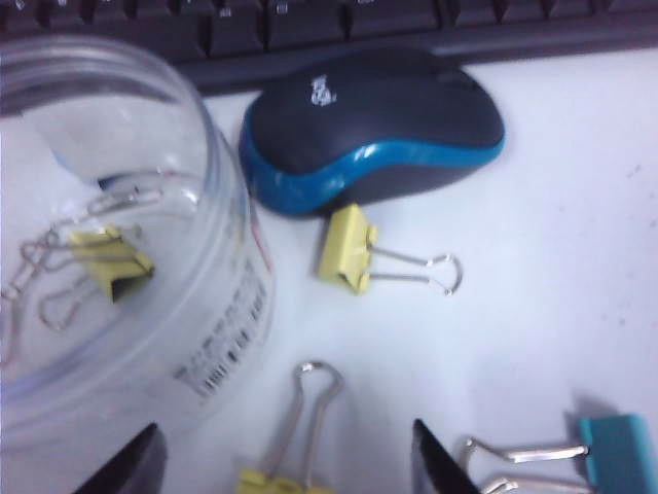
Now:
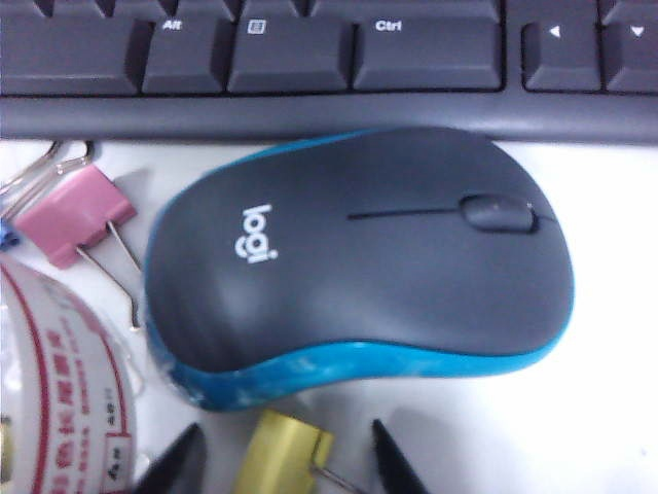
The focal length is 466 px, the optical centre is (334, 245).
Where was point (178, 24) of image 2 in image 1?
[229, 12]
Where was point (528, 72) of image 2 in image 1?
[454, 15]
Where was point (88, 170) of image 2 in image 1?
hidden
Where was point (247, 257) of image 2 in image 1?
[319, 104]
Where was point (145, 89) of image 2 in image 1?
[212, 55]
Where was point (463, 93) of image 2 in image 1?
[418, 32]
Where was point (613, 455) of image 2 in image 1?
[544, 217]
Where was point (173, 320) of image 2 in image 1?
[276, 154]
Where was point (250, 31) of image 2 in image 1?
[278, 12]
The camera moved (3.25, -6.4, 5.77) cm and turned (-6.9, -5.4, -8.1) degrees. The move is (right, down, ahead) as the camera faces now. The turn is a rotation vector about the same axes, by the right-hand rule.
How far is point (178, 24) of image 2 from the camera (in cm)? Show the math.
Same point in image 1: (229, 12)
Lens distortion: small
With the camera's turn undone = (229, 12) rotated by (6.9, 5.4, 8.1) degrees = (308, -69)
Parallax in x = 308 - 178 = 130 px
Pixels from centre = 308 - 334 = -26 px
Depth = (focal length × move right - pixels from centre × move ahead) / parallax = (466 × 3.25 - (-26) × 5.77) / 130 = (1514.5 - (-150.02)) / 130 = 1664.52 / 130 = 12.8 cm
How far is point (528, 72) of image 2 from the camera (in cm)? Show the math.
Same point in image 1: (454, 15)
Lens distortion: small
With the camera's turn undone = (454, 15) rotated by (6.9, 5.4, 8.1) degrees = (552, -44)
Parallax in y = -44 - 72 = -116 px
Pixels from centre = -44 - 245 = -289 px
Depth = (focal length × move down - pixels from centre × move ahead) / parallax = (466 × (-6.4) - (-289) × 5.77) / (-116) = (-2982.4 - (-1667.53)) / (-116) = -1314.87 / (-116) = 11.3 cm
